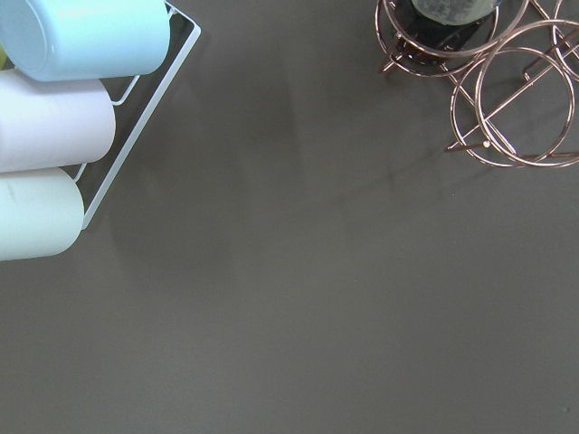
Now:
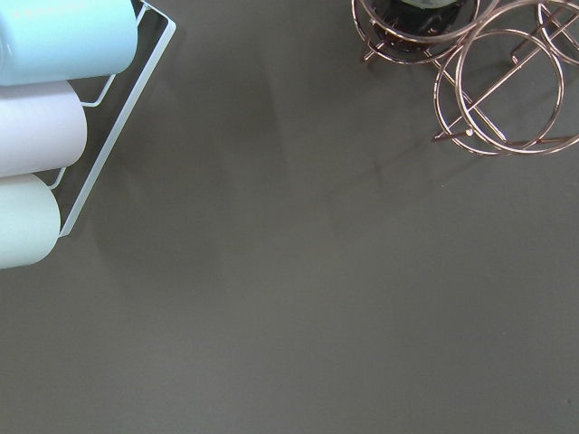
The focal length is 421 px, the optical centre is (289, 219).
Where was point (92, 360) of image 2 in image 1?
[103, 352]
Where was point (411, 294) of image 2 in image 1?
[418, 299]
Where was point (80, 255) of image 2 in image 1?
[95, 249]
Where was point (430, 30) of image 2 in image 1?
[446, 47]
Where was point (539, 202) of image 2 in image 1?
[546, 215]
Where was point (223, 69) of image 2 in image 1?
[244, 73]
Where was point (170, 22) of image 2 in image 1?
[196, 26]
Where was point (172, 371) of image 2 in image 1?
[181, 366]
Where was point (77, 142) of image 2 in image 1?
[105, 138]
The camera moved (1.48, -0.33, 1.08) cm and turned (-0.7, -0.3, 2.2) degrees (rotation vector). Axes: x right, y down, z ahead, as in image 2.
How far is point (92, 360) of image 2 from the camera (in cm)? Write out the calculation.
In image 1: (103, 352)
Lens distortion: small
Corrected for the turn = (103, 352) rotated by (0.7, 0.3, -2.2) degrees = (111, 353)
Disparity in x = 111 - 92 = 19 px
Pixels from centre = 111 - 289 = -178 px
Depth = (focal length * move right - pixels from centre * move ahead) / disparity = (421 * 1.48 - (-178) * 1.08) / 19 = (623.08 - (-192.24)) / 19 = 815.32 / 19 = 42.9 cm
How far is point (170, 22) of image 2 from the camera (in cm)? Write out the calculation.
In image 1: (196, 26)
Lens distortion: small
Corrected for the turn = (196, 26) rotated by (0.7, 0.3, -2.2) degrees = (190, 24)
Disparity in x = 190 - 170 = 20 px
Pixels from centre = 190 - 289 = -99 px
Depth = (focal length * move right - pixels from centre * move ahead) / disparity = (421 * 1.48 - (-99) * 1.08) / 20 = (623.08 - (-106.92)) / 20 = 730 / 20 = 36.5 cm
